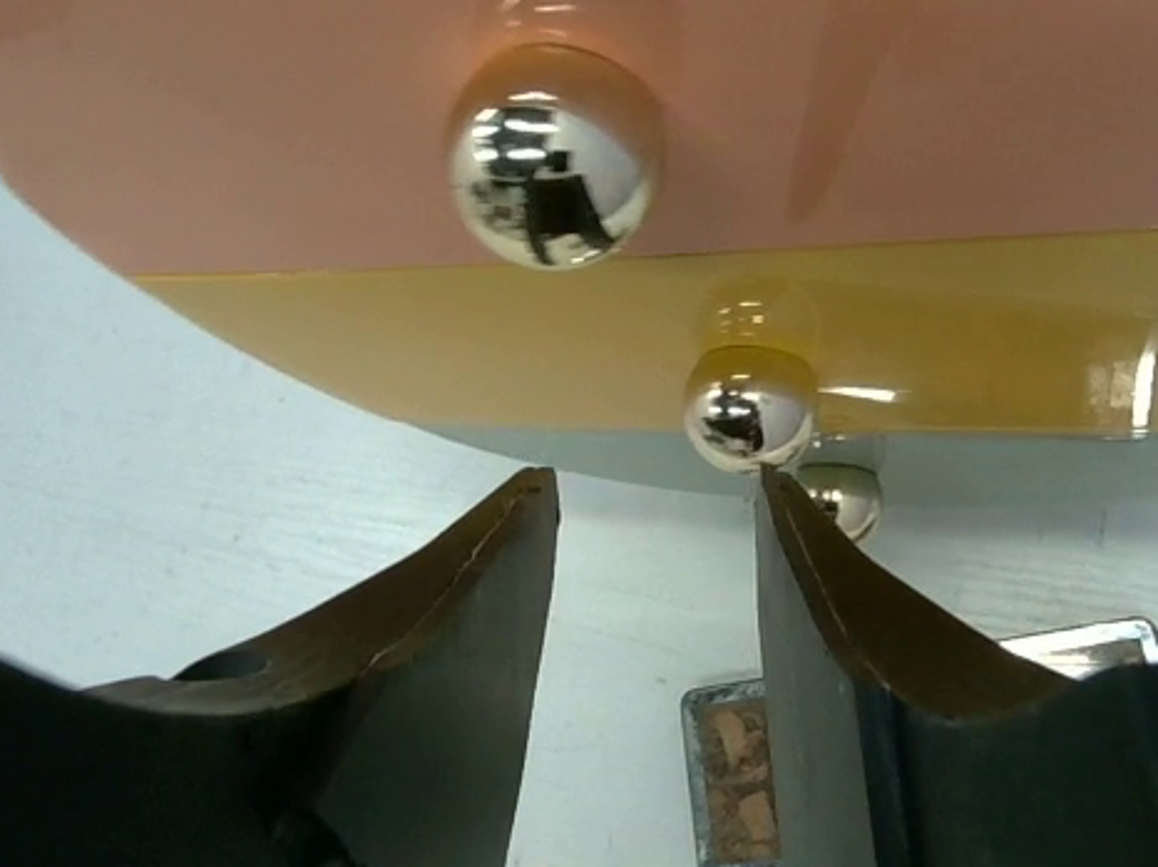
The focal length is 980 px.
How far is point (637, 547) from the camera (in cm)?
31.0
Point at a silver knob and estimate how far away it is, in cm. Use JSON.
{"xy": [557, 135], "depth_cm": 9.4}
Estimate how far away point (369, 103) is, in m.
0.11
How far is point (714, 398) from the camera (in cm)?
16.0
